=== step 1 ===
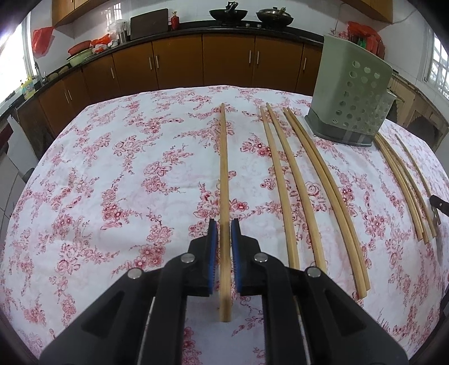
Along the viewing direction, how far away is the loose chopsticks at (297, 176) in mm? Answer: 162 mm
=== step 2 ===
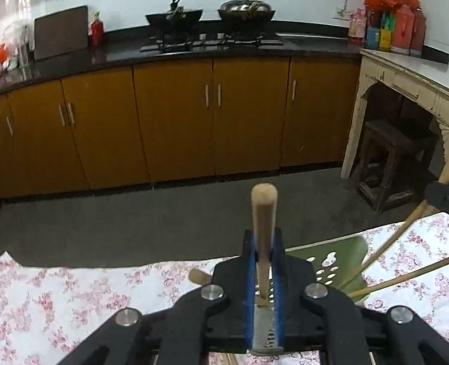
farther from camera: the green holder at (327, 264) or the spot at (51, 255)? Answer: The spot at (51, 255)
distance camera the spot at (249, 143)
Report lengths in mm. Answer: 1488 mm
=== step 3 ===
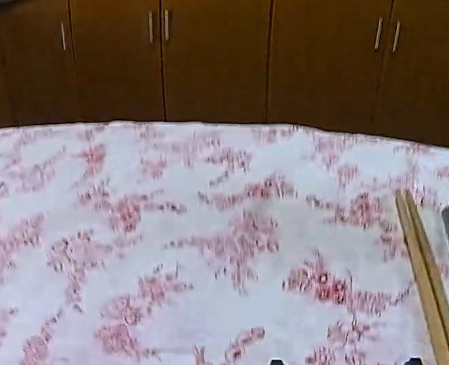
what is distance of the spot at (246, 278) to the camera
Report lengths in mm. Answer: 236 mm
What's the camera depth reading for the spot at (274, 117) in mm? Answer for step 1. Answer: 229 mm
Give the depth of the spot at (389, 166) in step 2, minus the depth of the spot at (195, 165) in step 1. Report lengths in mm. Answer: 962 mm
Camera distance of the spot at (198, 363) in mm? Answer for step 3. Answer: 190 mm
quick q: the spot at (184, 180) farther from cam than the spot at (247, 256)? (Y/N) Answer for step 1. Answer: Y
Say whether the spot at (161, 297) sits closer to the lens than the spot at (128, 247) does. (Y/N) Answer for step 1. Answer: Y
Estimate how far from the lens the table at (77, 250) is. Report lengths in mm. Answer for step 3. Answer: 271 mm
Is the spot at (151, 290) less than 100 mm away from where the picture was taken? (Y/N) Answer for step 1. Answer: Y
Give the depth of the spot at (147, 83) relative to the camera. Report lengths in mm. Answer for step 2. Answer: 1204 mm
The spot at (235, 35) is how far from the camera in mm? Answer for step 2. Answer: 1335 mm
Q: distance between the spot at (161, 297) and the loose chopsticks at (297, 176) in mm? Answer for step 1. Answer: 156 mm
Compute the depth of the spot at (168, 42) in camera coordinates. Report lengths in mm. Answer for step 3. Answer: 1414 mm
